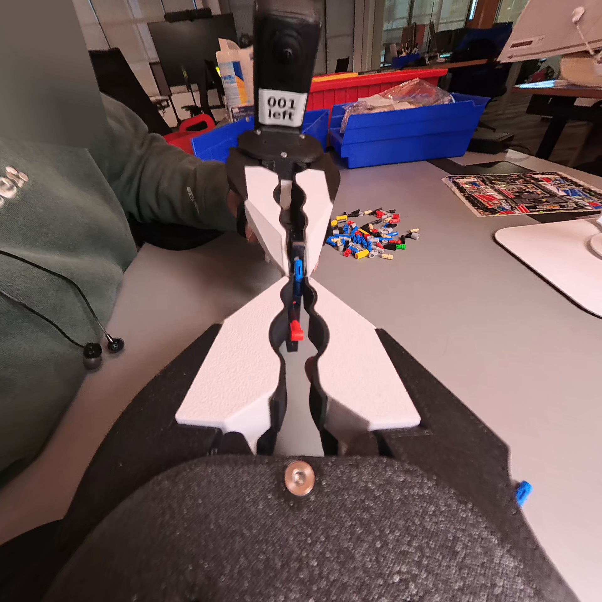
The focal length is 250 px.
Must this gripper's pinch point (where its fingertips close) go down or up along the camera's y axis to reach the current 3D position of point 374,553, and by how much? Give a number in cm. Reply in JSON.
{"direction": "down", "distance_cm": 5.5}

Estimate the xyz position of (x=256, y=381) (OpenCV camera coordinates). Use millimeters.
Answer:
(-13, 23, 74)

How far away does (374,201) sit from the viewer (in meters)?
0.433

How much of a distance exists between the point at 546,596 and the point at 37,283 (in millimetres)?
284

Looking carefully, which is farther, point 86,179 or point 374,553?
point 86,179

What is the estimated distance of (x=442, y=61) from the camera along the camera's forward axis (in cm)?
286.4

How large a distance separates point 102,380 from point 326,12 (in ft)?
24.550

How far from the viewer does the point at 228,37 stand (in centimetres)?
387.4

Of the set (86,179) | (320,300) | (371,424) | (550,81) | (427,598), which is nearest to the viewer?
(427,598)

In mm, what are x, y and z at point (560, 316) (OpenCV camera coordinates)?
(224, 13, 219)

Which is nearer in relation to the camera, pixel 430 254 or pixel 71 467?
pixel 71 467

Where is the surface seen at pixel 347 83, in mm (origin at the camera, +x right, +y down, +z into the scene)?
(124, -574, 666)

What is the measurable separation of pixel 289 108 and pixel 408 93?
0.581 metres

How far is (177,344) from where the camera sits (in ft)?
0.769

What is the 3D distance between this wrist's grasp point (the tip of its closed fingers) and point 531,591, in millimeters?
133

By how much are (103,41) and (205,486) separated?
6961 mm

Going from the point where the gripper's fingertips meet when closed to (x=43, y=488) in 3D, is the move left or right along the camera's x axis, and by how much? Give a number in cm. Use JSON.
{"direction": "left", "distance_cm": 16.0}

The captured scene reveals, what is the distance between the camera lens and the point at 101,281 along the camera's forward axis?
10.06 inches

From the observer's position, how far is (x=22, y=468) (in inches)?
6.54

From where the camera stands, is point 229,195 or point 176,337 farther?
point 229,195

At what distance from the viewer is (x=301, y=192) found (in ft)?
0.627

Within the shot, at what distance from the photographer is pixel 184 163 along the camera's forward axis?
0.347 meters

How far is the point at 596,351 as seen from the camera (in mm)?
192

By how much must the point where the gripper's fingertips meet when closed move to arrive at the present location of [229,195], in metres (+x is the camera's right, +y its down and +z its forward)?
(-0.077, -0.099, 0.120)

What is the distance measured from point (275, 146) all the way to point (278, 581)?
0.805 feet

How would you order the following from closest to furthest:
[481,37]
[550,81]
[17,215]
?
1. [17,215]
2. [550,81]
3. [481,37]

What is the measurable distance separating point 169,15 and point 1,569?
5.954 meters
